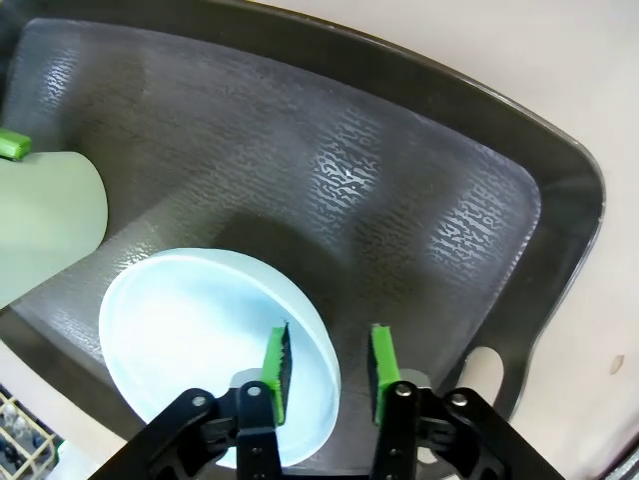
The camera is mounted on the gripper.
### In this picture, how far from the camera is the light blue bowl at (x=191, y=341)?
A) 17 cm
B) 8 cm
A

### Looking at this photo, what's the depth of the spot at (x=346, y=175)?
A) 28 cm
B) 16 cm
B

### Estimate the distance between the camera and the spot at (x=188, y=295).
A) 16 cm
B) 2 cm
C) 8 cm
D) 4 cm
A

